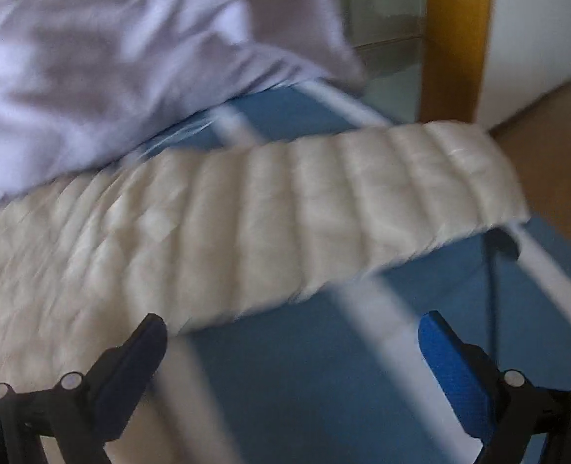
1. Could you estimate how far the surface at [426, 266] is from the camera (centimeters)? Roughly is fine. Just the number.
19
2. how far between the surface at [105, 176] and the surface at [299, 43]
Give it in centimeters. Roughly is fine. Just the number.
30
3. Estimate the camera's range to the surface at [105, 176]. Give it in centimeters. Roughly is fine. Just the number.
29
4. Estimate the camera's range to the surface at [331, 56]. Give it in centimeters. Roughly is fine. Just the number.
39
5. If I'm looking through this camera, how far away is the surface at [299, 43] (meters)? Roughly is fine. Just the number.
0.36
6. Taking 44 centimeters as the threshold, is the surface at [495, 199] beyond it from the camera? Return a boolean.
false
